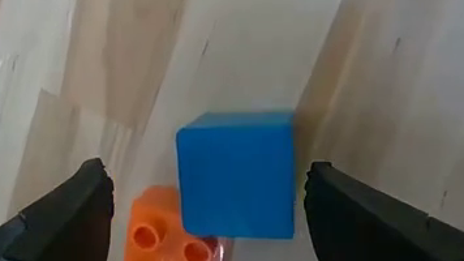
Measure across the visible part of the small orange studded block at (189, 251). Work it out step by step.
Actual size ≈ 3.1 cm
Edges: (126, 243), (225, 256)
Size in the image = √((225 − 126)² + (256 − 243)²) = 100 px
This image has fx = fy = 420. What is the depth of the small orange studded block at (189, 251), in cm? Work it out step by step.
Distance = focal length × actual size / size in the image = 420 × 3.1 / 100 = 13.0 cm
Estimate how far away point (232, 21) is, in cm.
13.4
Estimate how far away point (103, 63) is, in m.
0.149
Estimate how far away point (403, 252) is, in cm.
6.6
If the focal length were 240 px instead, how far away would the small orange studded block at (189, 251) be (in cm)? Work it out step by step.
Distance = focal length × actual size / size in the image = 240 × 3.1 / 100 = 7.4 cm
